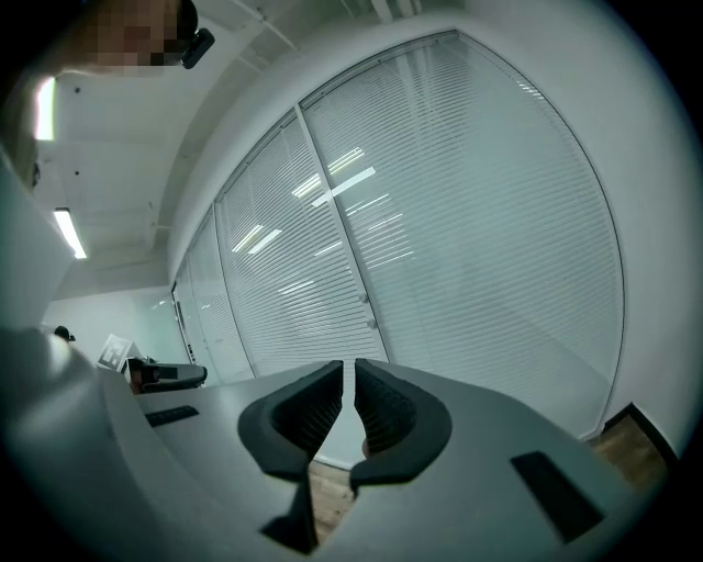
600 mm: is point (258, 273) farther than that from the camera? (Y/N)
Y

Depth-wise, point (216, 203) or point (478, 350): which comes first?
point (478, 350)

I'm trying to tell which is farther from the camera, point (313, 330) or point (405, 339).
point (313, 330)

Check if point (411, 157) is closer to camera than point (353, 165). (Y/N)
Y

